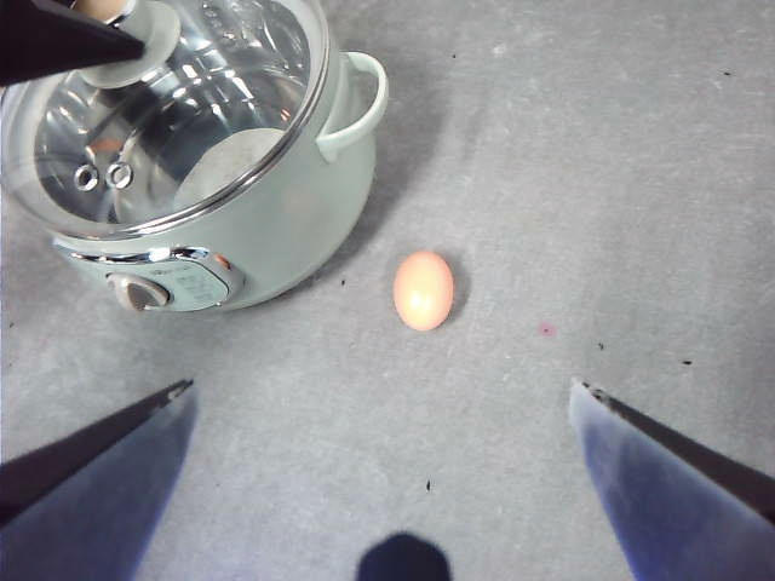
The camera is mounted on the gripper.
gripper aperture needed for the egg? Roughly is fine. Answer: 4 centimetres.
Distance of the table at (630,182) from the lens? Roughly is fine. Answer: 41 centimetres.
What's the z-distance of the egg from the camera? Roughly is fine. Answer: 37 centimetres.
